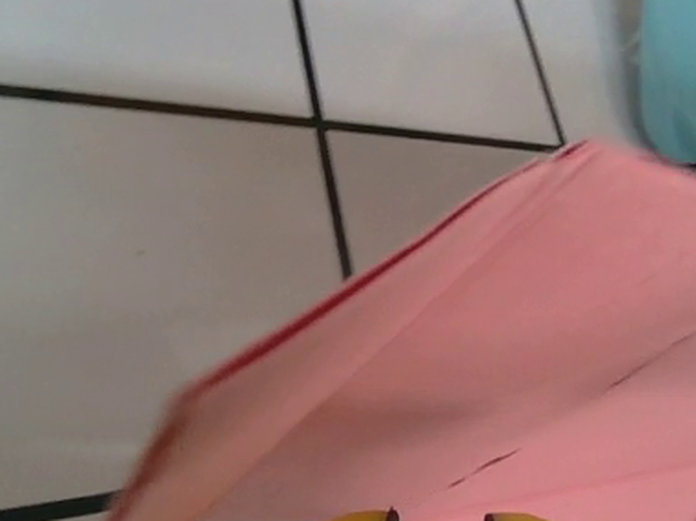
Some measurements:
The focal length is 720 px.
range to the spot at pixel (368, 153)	22.4 cm.
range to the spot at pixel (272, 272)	19.4 cm.
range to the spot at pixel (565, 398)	22.1 cm.
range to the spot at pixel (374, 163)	22.4 cm.
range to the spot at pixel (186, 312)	18.1 cm.
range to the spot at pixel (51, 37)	19.6 cm.
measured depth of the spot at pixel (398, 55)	24.7 cm.
